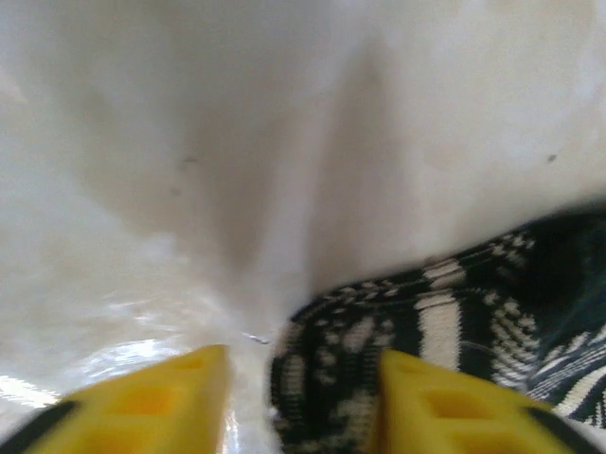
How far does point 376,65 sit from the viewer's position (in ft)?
0.200

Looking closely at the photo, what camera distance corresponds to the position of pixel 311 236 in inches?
3.24

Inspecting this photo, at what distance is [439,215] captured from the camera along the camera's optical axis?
0.287ft

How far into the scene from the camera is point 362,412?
0.284ft

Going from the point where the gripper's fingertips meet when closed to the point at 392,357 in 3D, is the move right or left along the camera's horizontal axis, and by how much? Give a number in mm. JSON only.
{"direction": "right", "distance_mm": 21}

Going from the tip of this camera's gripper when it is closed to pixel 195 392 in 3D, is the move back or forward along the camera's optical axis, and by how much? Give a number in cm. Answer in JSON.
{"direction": "back", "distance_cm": 2.6}

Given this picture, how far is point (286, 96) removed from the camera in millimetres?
61

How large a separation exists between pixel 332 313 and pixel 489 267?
44 mm

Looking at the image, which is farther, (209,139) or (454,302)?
(454,302)

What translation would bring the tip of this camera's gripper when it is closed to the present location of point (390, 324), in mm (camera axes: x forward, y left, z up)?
(0, -23, 10)

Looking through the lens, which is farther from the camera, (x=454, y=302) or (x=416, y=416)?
(x=454, y=302)

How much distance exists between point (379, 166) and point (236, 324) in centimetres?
5.3

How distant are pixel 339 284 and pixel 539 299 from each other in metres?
0.055

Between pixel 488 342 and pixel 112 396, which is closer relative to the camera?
pixel 112 396

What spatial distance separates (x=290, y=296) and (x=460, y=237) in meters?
0.046

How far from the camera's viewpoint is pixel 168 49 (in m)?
0.052

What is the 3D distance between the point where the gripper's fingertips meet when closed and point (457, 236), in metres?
0.052

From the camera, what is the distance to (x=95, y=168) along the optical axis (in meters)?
0.061

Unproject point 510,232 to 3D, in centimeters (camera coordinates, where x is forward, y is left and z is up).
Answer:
(9.9, -5.7, -0.1)

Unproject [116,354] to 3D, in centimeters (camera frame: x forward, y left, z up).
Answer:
(9.2, 4.5, -3.1)

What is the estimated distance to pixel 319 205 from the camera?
7.7 centimetres

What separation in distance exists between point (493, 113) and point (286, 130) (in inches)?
1.64

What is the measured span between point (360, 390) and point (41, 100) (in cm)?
8.4

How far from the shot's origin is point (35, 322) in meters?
0.079

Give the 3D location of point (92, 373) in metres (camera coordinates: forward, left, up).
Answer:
(0.095, 0.052, -0.037)
